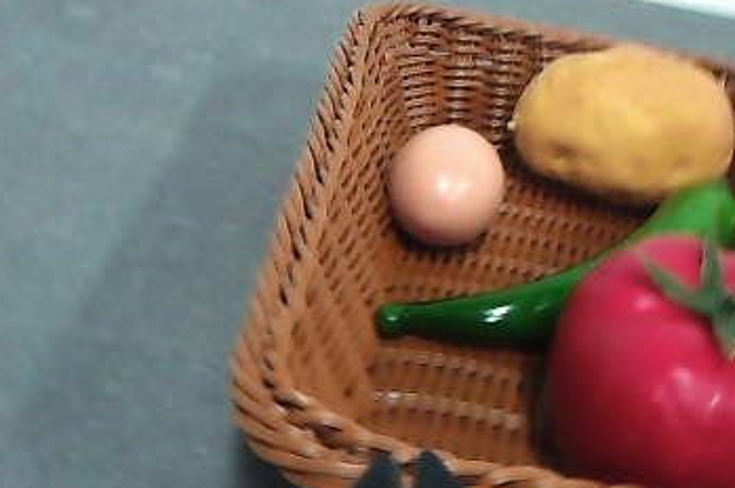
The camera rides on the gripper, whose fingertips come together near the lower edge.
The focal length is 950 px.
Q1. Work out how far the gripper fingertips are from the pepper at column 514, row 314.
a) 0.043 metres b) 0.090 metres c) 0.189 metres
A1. c

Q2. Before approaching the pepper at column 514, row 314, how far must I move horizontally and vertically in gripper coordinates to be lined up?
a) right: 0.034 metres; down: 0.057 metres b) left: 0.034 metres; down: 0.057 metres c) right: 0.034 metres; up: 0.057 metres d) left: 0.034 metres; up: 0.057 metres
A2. a

